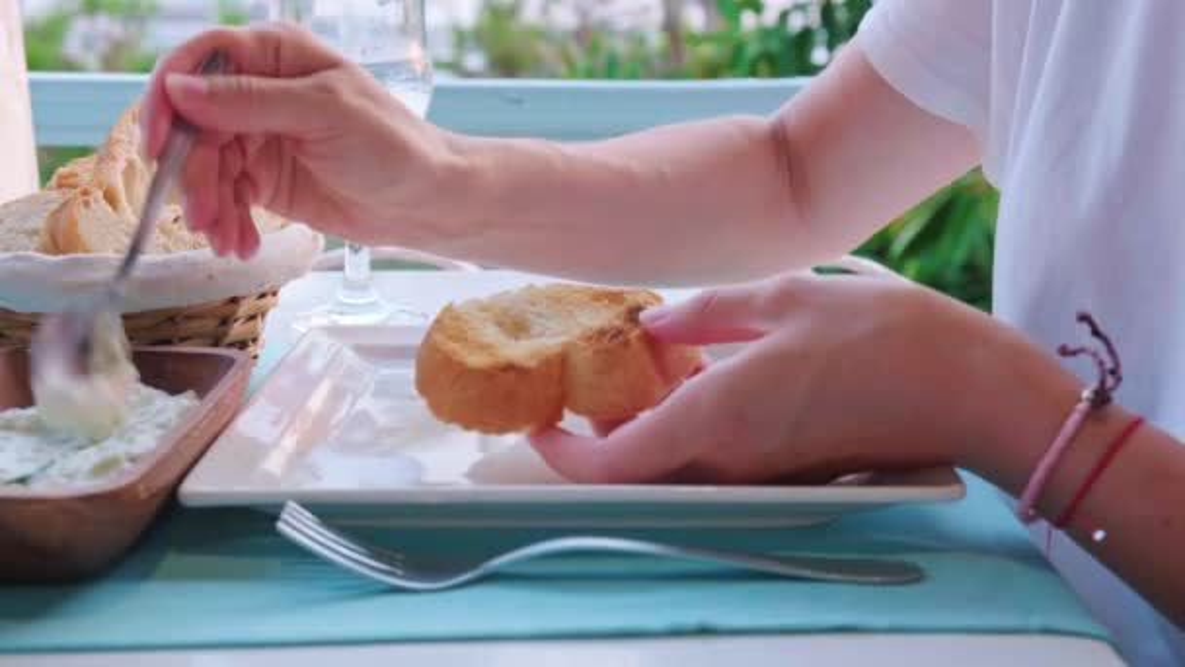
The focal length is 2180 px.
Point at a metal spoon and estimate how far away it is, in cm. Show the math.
Pixel: (92, 313)
Edges: (38, 375), (225, 59)
Span in the image = √((225 − 38)² + (375 − 59)²) = 367 px
Actual span ≈ 11.9 cm
Distance from the camera = focal length × actual span ÷ span in the image = 2180 × 11.9 ÷ 367 = 70.7 cm
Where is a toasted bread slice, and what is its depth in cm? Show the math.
Pixel: (546, 357)
Edges: (416, 369), (696, 348)
Span in the image = √((696 − 416)² + (369 − 348)²) = 281 px
Actual span ≈ 9.6 cm
Distance from the camera = focal length × actual span ÷ span in the image = 2180 × 9.6 ÷ 281 = 74.5 cm
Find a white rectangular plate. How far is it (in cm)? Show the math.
Pixel: (460, 474)
Edges: (232, 428), (957, 498)
Span in the image = √((957 − 232)² + (498 − 428)²) = 728 px
Actual span ≈ 24.4 cm
Distance from the camera = focal length × actual span ÷ span in the image = 2180 × 24.4 ÷ 728 = 73.1 cm
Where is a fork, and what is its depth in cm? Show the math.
Pixel: (488, 566)
Edges: (277, 525), (920, 572)
Span in the image = √((920 − 277)² + (572 − 525)²) = 645 px
Actual span ≈ 19.5 cm
Distance from the camera = focal length × actual span ÷ span in the image = 2180 × 19.5 ÷ 645 = 65.9 cm
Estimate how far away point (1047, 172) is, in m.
0.81
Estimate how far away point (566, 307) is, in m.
0.80
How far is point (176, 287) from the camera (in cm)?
78.9
